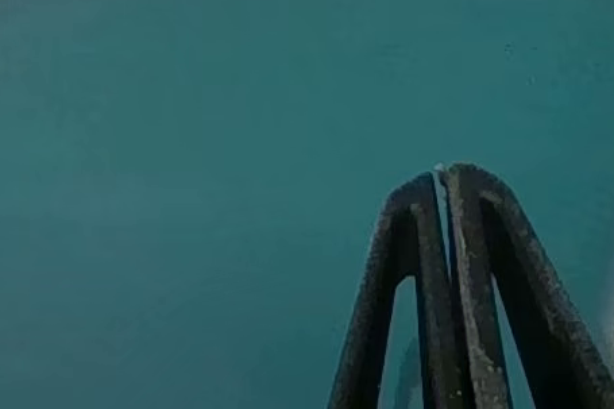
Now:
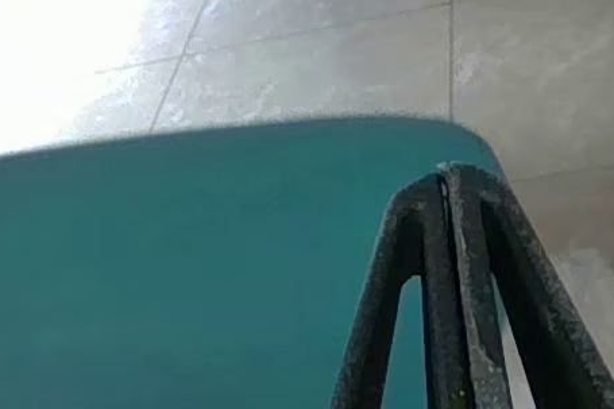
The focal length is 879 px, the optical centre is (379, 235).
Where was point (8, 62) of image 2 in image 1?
out of view
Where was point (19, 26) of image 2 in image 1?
out of view
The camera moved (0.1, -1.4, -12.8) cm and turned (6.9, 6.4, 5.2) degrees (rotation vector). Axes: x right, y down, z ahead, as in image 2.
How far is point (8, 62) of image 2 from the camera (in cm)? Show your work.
In image 1: out of view, so can't triangulate
Depth ≈ 206.0 cm
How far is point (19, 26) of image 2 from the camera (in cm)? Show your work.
In image 1: out of view, so can't triangulate
Depth ≈ 219.0 cm
